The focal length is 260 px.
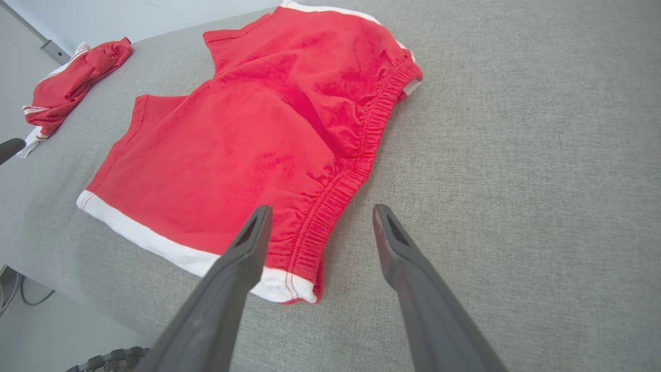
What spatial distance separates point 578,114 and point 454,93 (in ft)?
0.27

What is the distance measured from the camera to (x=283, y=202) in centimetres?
17.7

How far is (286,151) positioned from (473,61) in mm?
174

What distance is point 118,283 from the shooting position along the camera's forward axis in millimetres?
235

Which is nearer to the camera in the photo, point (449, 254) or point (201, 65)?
point (449, 254)

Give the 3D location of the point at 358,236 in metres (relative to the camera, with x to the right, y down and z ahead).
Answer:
(0.020, 0.036, 0.174)

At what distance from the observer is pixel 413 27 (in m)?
0.25

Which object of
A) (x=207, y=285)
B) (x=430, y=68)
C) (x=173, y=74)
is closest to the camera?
(x=207, y=285)

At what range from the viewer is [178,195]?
229 millimetres

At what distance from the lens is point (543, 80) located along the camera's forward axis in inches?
7.25

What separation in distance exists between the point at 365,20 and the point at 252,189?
197 mm

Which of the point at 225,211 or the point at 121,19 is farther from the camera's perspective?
the point at 121,19

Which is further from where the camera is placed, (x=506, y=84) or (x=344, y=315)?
(x=506, y=84)

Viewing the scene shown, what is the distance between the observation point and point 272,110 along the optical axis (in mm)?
218

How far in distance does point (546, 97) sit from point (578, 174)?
2.50 inches

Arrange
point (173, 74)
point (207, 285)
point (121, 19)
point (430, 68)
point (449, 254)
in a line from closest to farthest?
point (207, 285)
point (449, 254)
point (430, 68)
point (173, 74)
point (121, 19)

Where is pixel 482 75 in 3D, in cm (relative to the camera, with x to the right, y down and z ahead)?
(12.3, -8.7, 20.0)

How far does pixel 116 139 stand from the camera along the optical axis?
1.013 feet

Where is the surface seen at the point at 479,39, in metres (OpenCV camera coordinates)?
(0.135, -0.129, 0.221)

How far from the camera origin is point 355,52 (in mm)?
221

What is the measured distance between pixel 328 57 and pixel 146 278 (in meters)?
0.26

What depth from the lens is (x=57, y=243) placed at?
27.9 centimetres

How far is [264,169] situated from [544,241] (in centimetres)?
19.0
